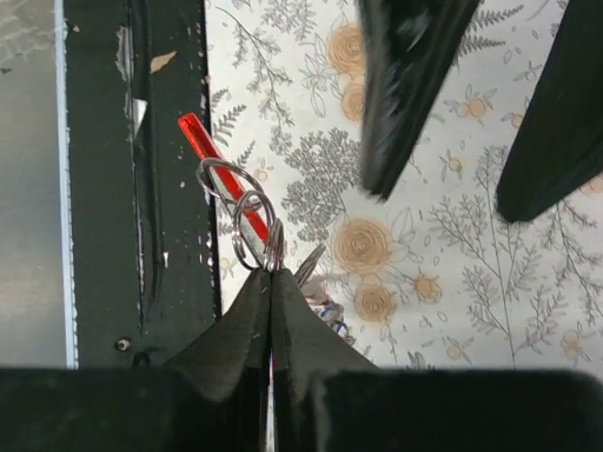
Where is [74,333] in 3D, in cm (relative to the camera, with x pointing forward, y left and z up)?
(40.6, 18.5, -8.8)

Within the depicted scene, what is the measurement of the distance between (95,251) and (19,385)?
1.311ft

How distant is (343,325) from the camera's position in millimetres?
376

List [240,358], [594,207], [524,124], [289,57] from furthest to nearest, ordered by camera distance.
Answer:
1. [289,57]
2. [594,207]
3. [524,124]
4. [240,358]

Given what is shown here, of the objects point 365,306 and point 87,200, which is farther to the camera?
point 87,200

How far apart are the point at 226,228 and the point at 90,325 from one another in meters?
0.137

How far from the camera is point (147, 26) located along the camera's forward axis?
1.322 ft

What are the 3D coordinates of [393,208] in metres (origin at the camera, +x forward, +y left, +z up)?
(0.373, -0.066, 0.012)

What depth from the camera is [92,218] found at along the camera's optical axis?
40.5 cm

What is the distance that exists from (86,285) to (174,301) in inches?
3.01

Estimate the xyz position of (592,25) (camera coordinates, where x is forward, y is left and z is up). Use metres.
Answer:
(0.102, -0.057, 0.040)

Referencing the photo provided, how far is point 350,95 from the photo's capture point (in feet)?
1.244

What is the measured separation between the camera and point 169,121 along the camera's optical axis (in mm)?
399

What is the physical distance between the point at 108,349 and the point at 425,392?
16.08 inches

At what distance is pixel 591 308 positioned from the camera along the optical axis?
1.156ft

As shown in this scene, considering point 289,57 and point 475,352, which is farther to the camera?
point 289,57

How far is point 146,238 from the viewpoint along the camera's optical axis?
398 mm

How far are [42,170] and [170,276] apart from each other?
143 mm

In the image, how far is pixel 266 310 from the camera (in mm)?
110

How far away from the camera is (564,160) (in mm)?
104

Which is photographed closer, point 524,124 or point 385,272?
point 524,124

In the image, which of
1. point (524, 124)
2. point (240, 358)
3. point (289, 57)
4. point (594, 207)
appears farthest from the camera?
point (289, 57)

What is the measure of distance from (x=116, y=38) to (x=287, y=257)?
0.227 meters
